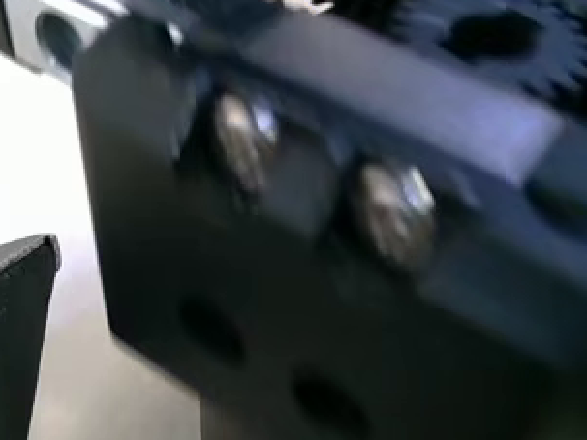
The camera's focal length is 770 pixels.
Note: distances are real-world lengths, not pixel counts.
Measure the straight-line distance from the spot at pixel column 547, row 41 to the spot at pixel column 518, row 35. ~3 millimeters
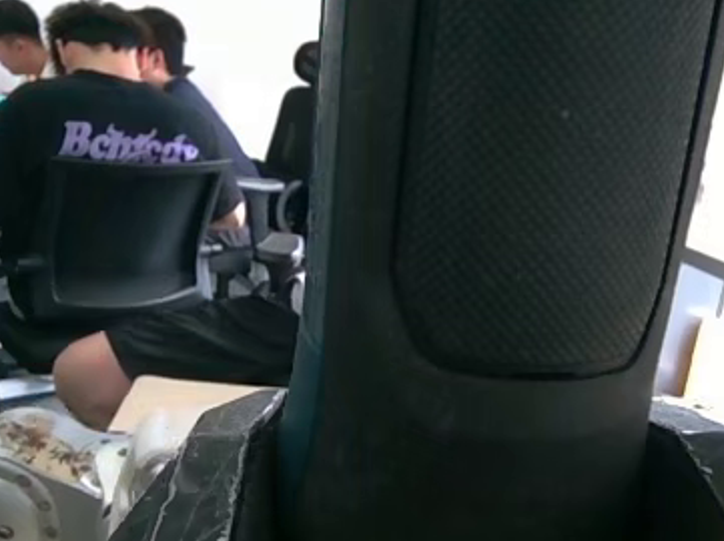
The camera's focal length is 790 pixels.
Measure the straight-line distance from the spot at pixel column 353, row 277 to the spot at pixel column 624, row 273. ~23 millimeters
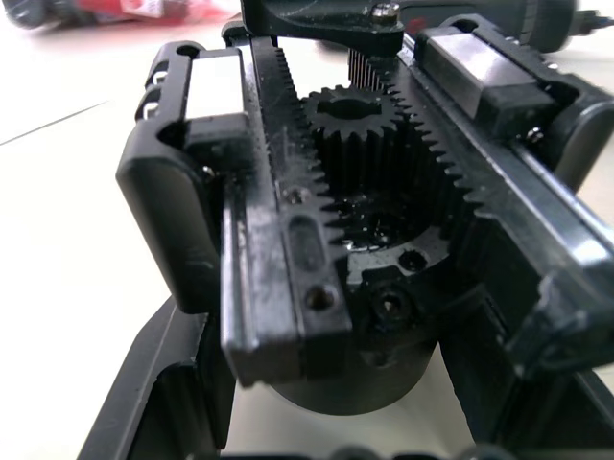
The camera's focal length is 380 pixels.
Measure the straight-line distance from the spot at pixel column 126, row 18 to the spot at pixel column 350, row 36. ~374 millimeters
